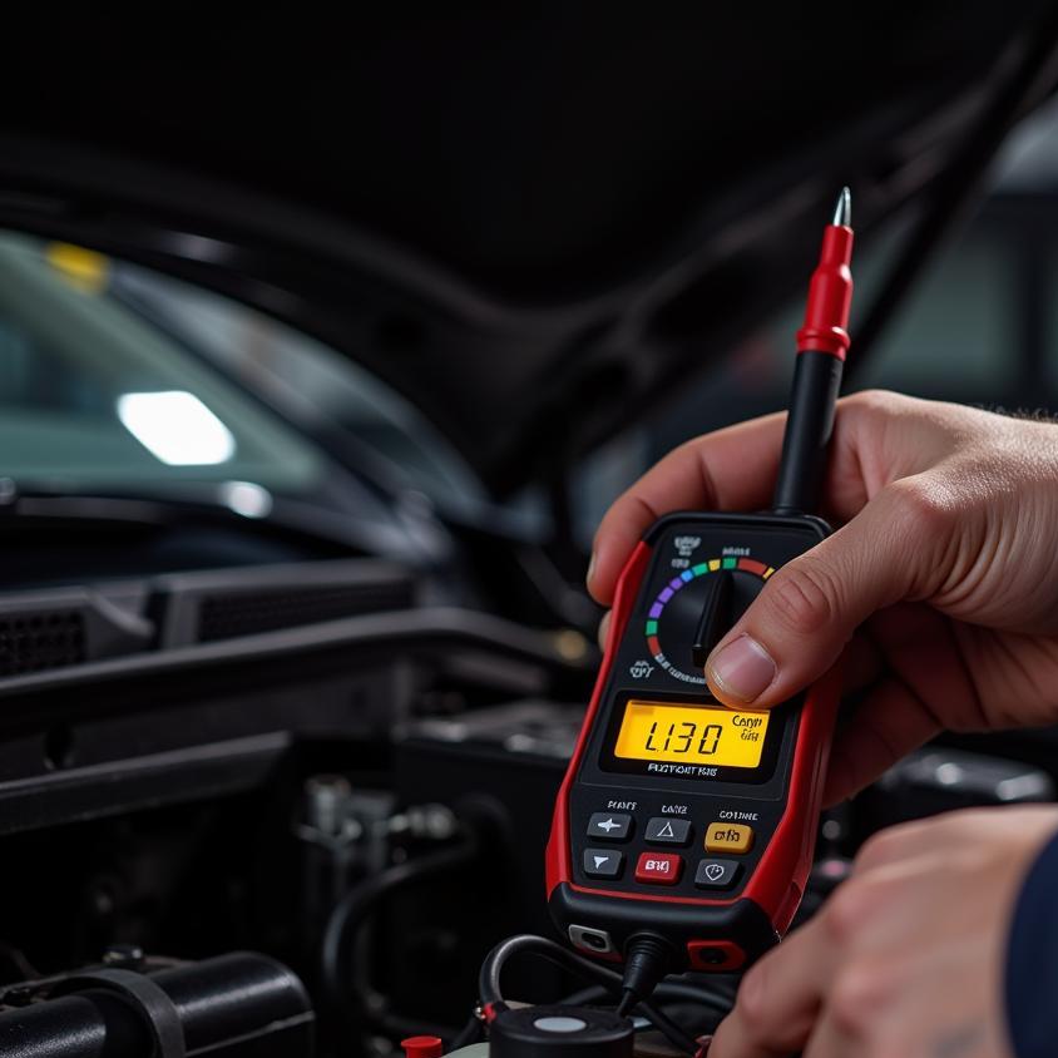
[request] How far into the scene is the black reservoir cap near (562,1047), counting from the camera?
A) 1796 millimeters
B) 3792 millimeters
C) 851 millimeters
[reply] C)
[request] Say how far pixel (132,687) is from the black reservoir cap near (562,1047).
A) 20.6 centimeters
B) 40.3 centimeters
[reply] B)
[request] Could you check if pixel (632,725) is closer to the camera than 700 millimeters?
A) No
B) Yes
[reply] A)
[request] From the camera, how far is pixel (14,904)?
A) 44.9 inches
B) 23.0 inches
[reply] A)
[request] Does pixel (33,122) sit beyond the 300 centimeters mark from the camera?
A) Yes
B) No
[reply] B)
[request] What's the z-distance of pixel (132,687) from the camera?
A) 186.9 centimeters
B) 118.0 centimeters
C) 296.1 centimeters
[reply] B)
